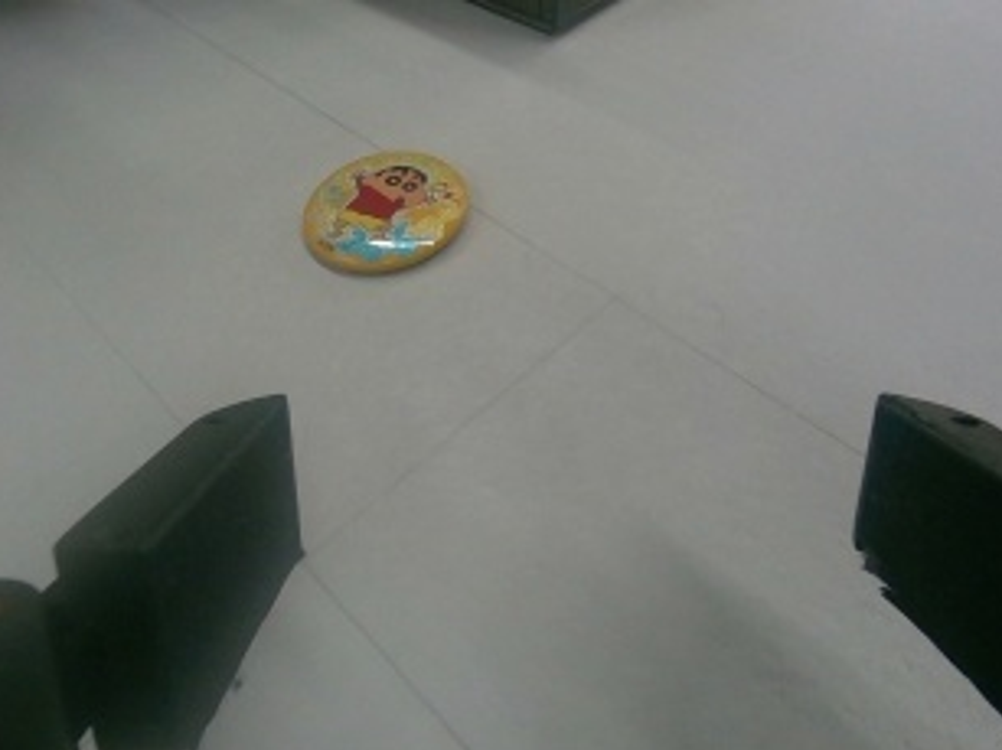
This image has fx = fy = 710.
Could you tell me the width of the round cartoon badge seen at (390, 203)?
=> That'd be about 4 centimetres.
